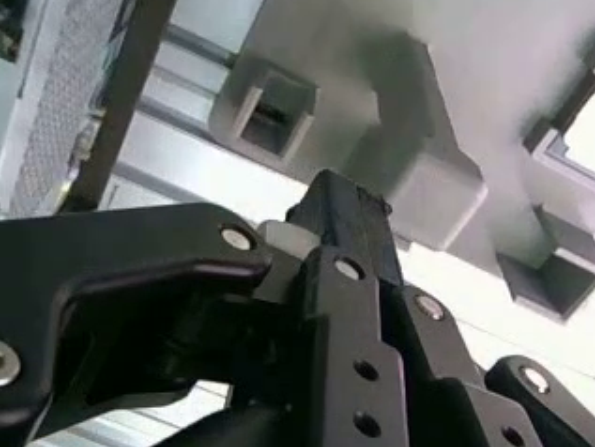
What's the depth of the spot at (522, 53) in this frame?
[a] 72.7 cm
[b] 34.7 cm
b

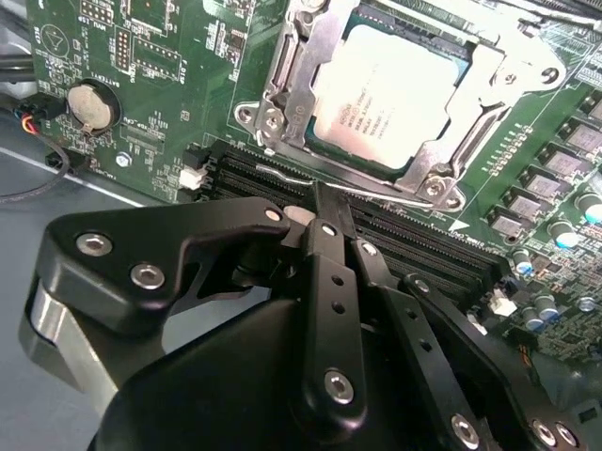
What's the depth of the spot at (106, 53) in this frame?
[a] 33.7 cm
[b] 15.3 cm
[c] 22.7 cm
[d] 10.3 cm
b

